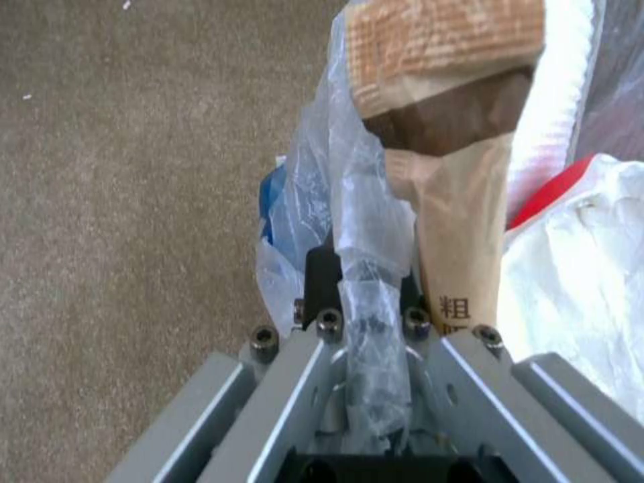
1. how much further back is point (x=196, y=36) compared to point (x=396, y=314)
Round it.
My estimate is 35 cm.
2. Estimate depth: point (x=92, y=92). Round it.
Its depth is about 40 cm.
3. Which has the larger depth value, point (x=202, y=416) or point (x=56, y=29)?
Point (x=56, y=29), it's more distant.
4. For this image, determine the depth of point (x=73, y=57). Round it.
40 cm or so.
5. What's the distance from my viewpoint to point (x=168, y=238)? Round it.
I'd say 37 cm.
